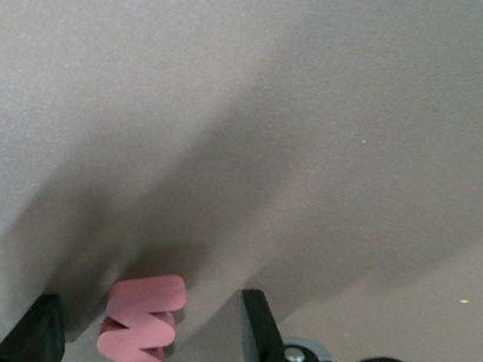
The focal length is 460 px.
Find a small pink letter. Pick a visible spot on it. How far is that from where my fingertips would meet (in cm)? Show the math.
Where the fingertips would meet: at (151, 307), depth ≈ 16.4 cm
Small pink letter: at (144, 326), depth ≈ 14.4 cm
Forward = object depth − fingertip depth = 14.4 − 16.4 = -2.0 cm
Right of the fingertips ≈ -0.1 cm
Down from the fingertips ≈ -0.1 cm
Total distance = √(forward² + right² + down²) = √((-2.0)² + (-0.1)² + (-0.1)²) = 2.0 cm
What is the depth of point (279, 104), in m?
0.137
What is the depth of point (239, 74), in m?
0.134
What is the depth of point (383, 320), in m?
0.161
